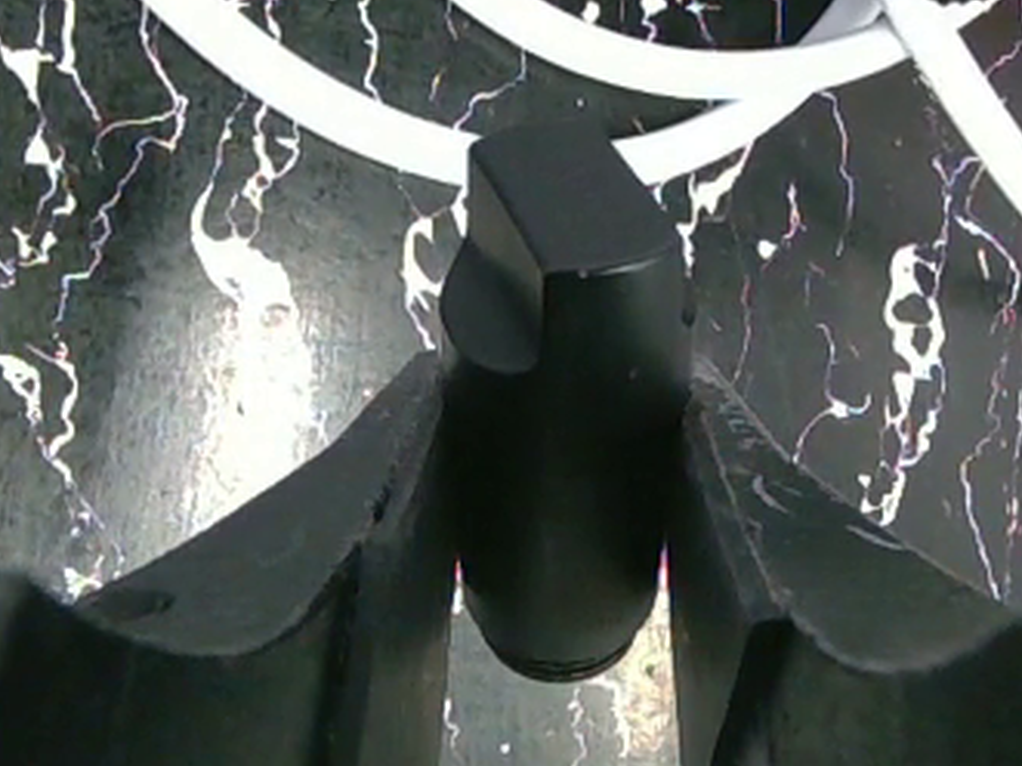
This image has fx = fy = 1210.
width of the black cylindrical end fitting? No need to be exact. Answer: I'd put it at 2 centimeters.
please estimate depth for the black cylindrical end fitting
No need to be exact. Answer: About 10 centimeters.
